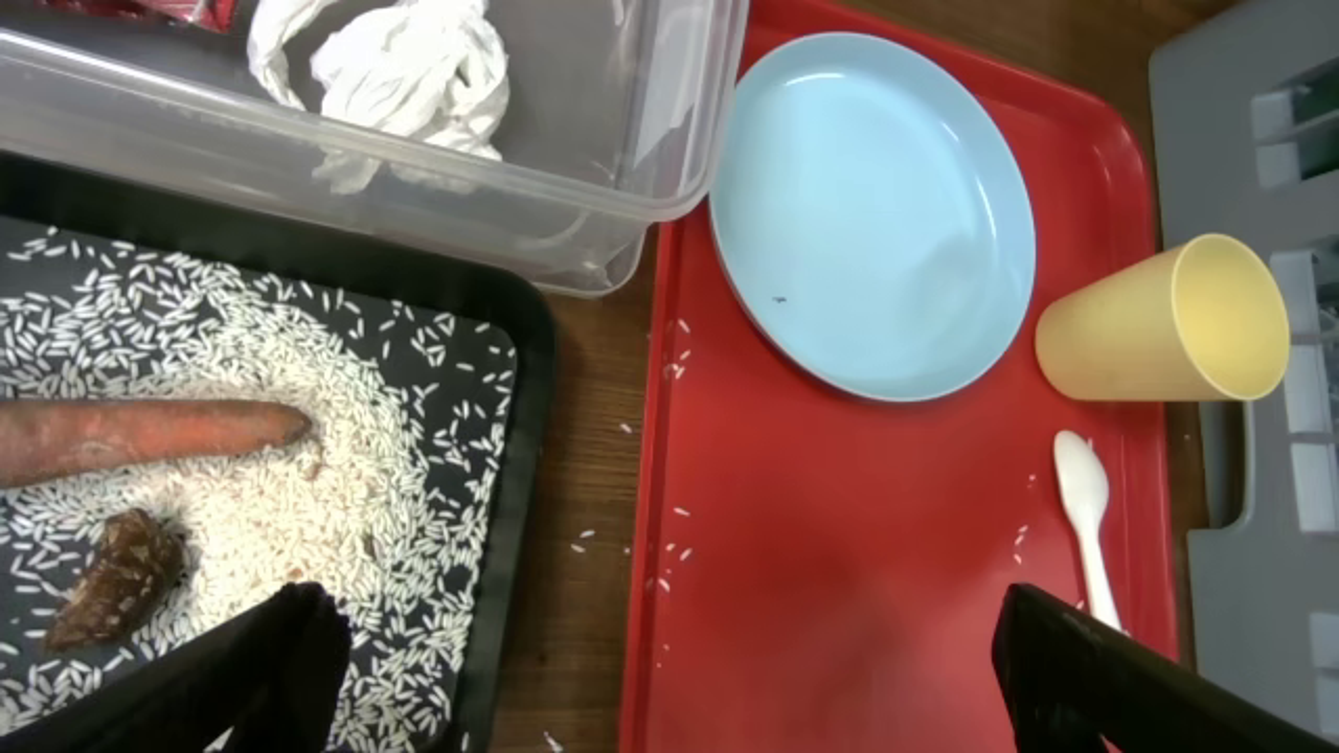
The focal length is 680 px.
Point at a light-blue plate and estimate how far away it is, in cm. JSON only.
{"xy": [871, 210], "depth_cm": 34.3}
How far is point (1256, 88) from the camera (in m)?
0.38
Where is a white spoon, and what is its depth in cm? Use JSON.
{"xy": [1084, 490], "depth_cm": 35.5}
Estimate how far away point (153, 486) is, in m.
0.23
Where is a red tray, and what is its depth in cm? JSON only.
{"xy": [810, 636], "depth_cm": 30.1}
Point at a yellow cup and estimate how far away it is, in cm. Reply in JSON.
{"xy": [1168, 333], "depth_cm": 28.5}
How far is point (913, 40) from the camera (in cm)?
36.0
